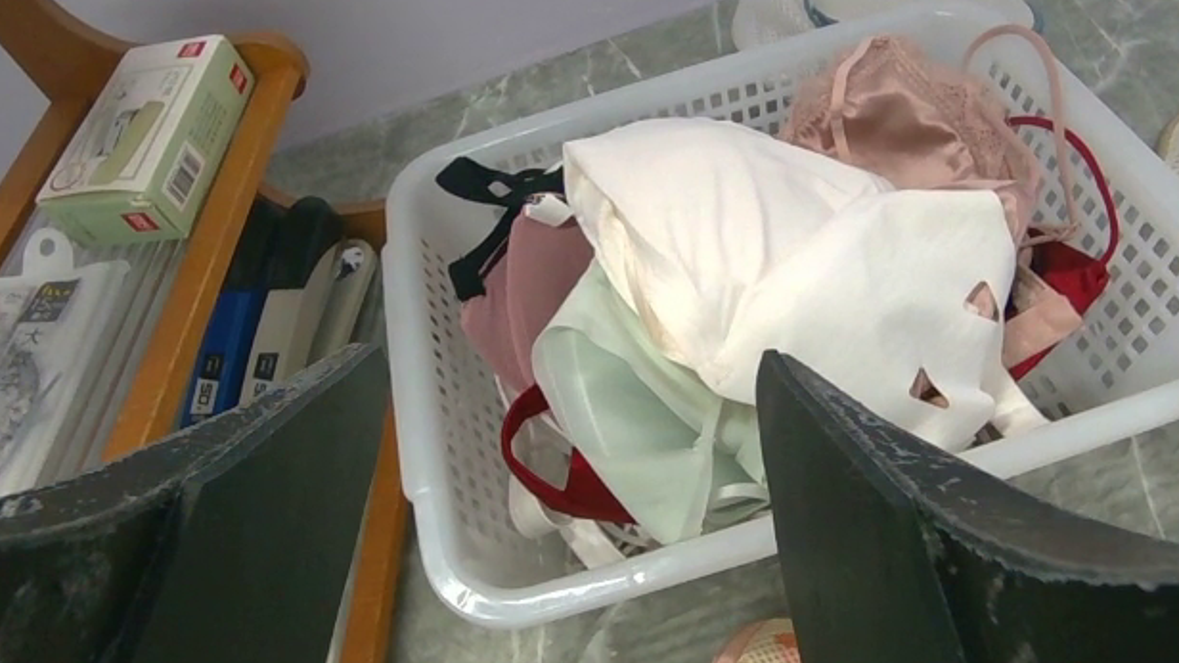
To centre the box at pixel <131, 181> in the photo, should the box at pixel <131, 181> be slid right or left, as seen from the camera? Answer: Right.
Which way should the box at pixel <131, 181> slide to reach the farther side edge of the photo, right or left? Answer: Right.
